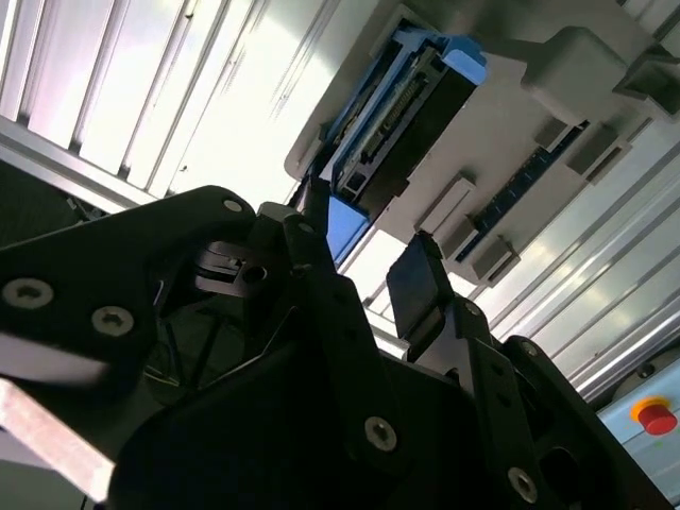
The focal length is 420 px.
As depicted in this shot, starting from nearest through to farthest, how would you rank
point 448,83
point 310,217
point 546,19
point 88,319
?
point 88,319
point 310,217
point 448,83
point 546,19

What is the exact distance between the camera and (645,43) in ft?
0.928

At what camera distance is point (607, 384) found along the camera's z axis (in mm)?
450

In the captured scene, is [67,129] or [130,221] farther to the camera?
[67,129]

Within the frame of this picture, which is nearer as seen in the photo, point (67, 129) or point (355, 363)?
point (355, 363)

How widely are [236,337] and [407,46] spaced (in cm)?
136.6

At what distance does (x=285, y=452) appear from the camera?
0.207ft

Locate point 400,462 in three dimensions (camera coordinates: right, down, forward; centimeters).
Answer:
(0.9, 3.0, 6.0)

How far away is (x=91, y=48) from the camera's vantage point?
296 mm

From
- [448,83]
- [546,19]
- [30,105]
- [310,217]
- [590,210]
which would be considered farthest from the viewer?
[590,210]

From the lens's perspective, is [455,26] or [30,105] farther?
[30,105]

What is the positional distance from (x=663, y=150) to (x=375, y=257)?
242 mm

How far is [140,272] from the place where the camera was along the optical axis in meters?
0.074

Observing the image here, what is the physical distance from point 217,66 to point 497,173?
0.736 feet

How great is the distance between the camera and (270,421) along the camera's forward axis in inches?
2.62

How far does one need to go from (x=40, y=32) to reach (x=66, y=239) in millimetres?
310

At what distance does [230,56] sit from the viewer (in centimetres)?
29.7

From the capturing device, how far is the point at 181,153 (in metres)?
0.334

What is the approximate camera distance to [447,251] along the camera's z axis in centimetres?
34.6

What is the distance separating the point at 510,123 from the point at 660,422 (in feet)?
1.064

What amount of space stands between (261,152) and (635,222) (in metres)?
0.320

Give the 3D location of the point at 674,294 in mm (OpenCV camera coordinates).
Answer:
(319, 40, 395)

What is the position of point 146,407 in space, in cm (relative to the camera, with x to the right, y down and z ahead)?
(-2.9, 2.4, 6.4)
